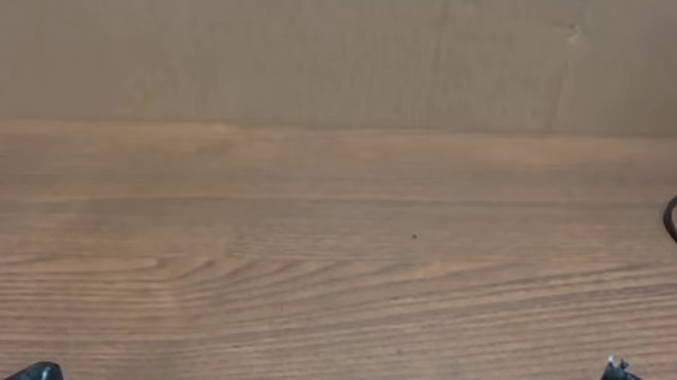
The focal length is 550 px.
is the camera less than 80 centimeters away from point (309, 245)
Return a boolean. true
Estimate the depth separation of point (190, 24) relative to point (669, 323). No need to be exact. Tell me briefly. Close to 20 centimeters.
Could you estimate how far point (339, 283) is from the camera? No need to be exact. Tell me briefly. Estimated at 38 centimeters.
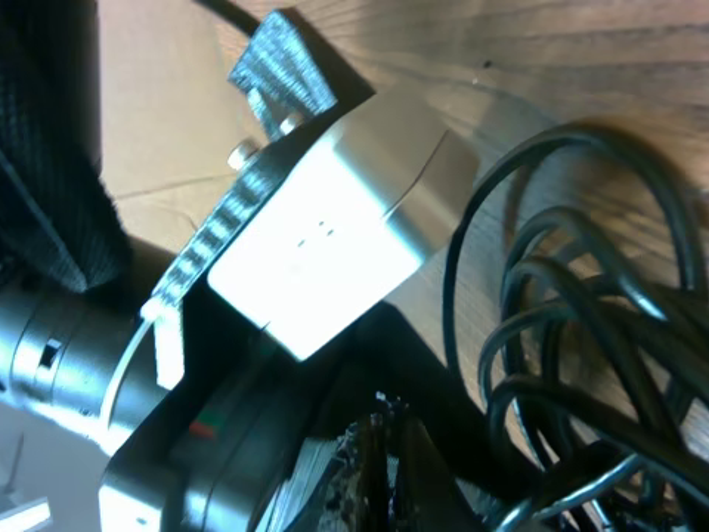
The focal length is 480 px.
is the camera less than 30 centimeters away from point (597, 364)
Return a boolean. true
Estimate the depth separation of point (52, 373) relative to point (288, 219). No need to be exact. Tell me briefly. Close to 4 centimeters.
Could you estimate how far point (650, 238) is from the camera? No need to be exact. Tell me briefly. Estimated at 10 centimeters.
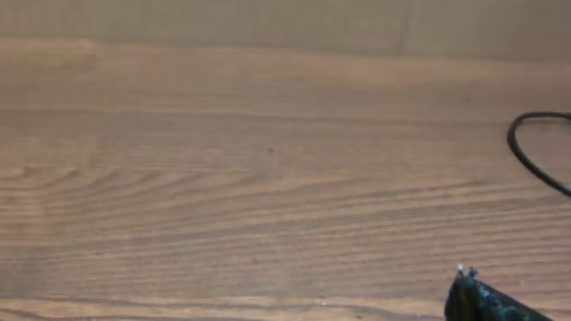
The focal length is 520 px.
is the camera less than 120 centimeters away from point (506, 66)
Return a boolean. true
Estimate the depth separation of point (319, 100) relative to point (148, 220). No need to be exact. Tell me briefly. Close to 18 centimeters.
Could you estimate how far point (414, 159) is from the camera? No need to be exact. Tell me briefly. Estimated at 47 centimeters.
